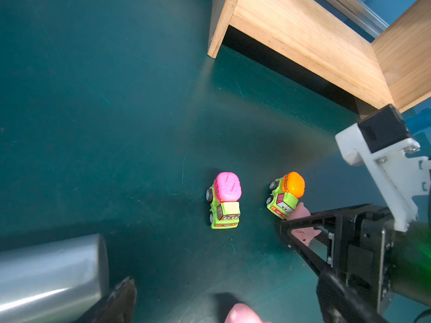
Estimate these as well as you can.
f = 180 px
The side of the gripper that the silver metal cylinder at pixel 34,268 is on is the left.
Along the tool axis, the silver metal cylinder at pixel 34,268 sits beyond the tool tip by 10 millimetres.
